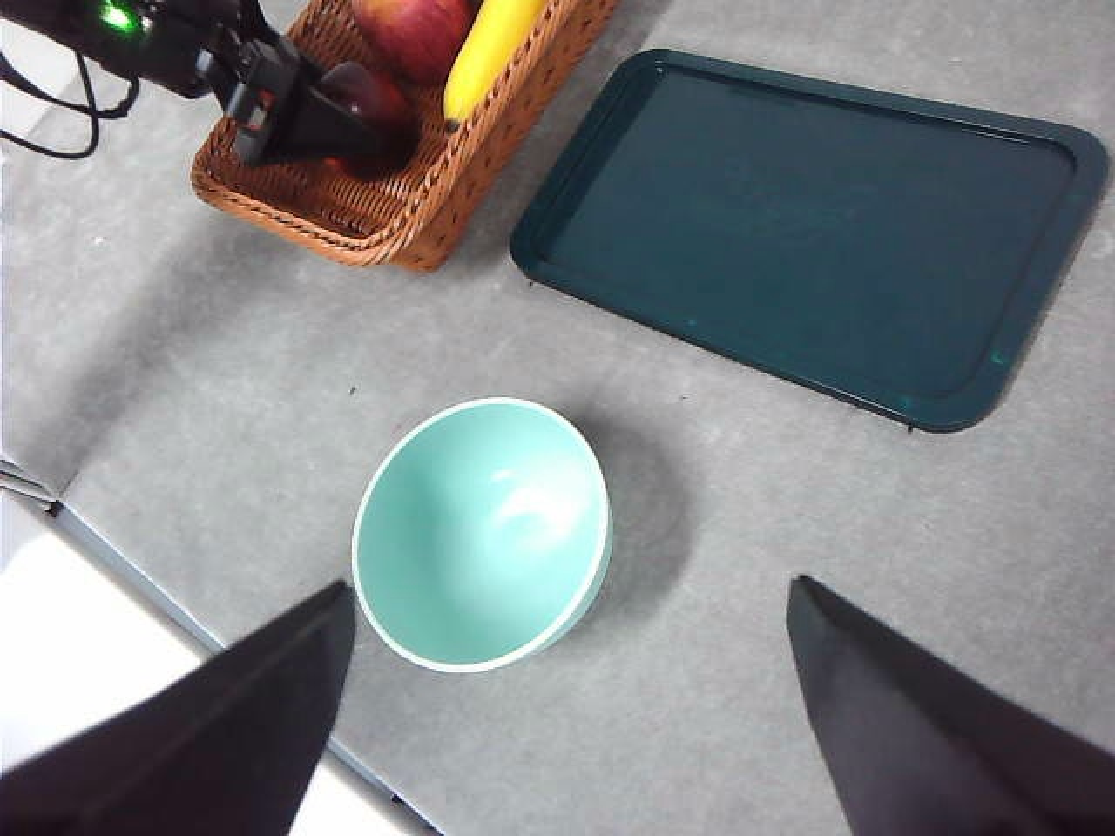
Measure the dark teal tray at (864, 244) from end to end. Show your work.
Physical size ~ 26.6 cm
Opposite edges: (584, 122), (1047, 297)
Size in pixels = sqrt((1047 - 584)**2 + (297 - 122)**2) = 495 px
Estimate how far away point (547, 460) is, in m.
0.386
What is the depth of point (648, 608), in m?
0.353
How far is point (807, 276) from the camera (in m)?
0.385
